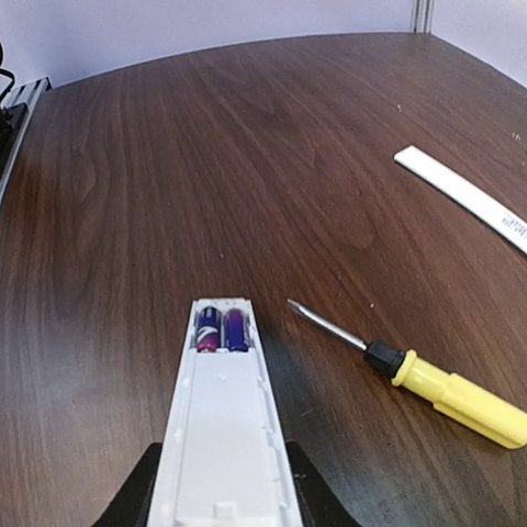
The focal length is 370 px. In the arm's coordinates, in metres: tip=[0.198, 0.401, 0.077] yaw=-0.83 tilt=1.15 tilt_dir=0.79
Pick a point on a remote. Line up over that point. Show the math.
Remote: at (222, 440)
Spot straight below the gripper: (222, 460)
Error right in the image: about 0.002 m
Error up in the image: about 0.001 m
Image right, in the arm's axes = (cos(yaw), sin(yaw)) = (cos(-0.83), sin(-0.83)) = (0.675, -0.738)
Image up, in the arm's axes = (-sin(yaw), cos(yaw)) = (0.738, 0.675)
Move = error right * image right + error up * image up = 0.002 * (0.675, -0.738) + 0.001 * (0.738, 0.675) = (0.002, -0.001) m
Goal = tip + move = (0.198, 0.401) + (0.002, -0.001) = (0.200, 0.400) m
Length of the move = sqrt(0.002^2 + (-0.001)^2) = 0.002 m
Lined up before the move (within 0.02 m)? 0.002 < 0.02, so yes
